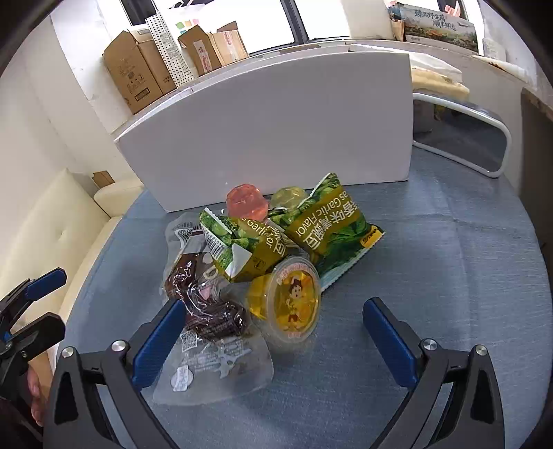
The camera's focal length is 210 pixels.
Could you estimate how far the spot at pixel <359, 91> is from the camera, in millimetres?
113 mm.
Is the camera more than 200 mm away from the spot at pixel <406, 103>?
Nope.
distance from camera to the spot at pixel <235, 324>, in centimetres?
13 cm.
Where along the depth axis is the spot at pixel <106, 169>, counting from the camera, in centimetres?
82 cm.
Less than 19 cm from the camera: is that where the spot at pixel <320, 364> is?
Yep.
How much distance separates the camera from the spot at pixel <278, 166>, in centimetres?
18 cm.
